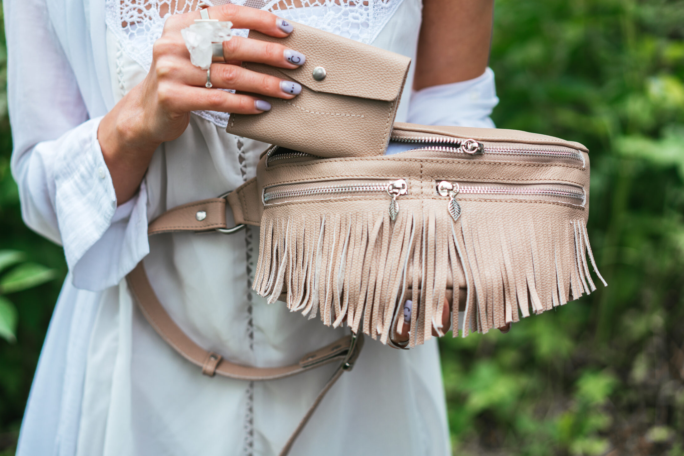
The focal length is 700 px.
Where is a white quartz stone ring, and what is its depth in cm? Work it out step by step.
Pixel: (206, 41)
Edges: (205, 86), (207, 10)
Apparent size = sqrt((207 - 205)^2 + (86 - 10)^2) = 76 px
Physical size ≈ 4.5 cm
Distance = focal length * physical size / apparent size = 700 * 4.5 / 76 = 41.4 cm
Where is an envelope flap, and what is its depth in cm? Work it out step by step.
Pixel: (342, 65)
Edges: (249, 36), (402, 82)
Apparent size = sqrt((402 - 249)^2 + (82 - 36)^2) = 160 px
Physical size ≈ 9.8 cm
Distance = focal length * physical size / apparent size = 700 * 9.8 / 160 = 42.9 cm
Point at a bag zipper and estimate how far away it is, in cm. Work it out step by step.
Pixel: (488, 148)
Edges: (390, 140), (583, 156)
Apparent size = sqrt((583 - 390)^2 + (156 - 140)^2) = 194 px
Physical size ≈ 12.1 cm
Distance = focal length * physical size / apparent size = 700 * 12.1 / 194 = 43.7 cm
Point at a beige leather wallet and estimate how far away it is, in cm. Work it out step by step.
Pixel: (329, 97)
Edges: (228, 121), (405, 79)
Apparent size = sqrt((405 - 228)^2 + (121 - 79)^2) = 182 px
Physical size ≈ 11.2 cm
Distance = focal length * physical size / apparent size = 700 * 11.2 / 182 = 43.1 cm
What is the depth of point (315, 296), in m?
0.437
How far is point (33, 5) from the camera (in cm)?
54.2
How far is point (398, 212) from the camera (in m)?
0.427
